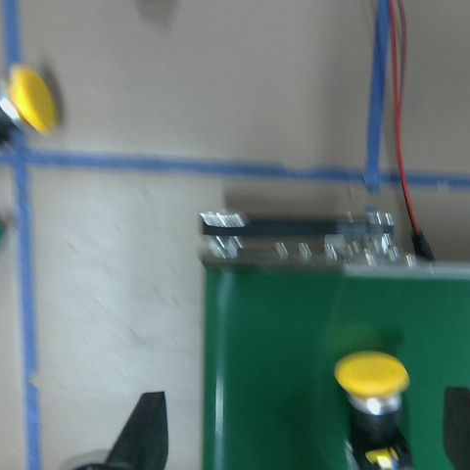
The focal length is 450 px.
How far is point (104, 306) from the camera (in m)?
0.325
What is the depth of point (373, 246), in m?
0.290
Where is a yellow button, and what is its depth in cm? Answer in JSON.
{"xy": [368, 374], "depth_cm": 26.7}
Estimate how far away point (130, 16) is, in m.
0.293
